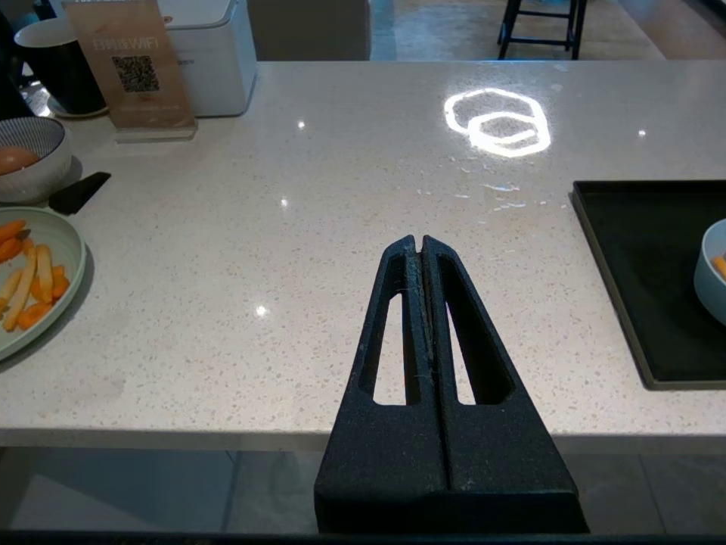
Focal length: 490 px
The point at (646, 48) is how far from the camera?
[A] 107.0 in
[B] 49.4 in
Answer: A
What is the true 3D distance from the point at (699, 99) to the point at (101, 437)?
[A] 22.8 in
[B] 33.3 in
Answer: B
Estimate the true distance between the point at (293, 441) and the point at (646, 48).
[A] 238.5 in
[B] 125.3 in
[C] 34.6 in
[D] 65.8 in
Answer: B
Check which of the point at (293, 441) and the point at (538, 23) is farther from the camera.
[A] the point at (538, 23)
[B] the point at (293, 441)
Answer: A
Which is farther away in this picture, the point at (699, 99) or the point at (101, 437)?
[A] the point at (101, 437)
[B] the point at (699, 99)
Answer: B
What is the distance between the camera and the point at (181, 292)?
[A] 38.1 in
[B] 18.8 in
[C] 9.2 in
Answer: B
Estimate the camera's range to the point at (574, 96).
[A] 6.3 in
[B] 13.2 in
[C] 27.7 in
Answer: C
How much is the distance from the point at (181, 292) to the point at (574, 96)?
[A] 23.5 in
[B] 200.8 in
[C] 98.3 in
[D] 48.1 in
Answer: A
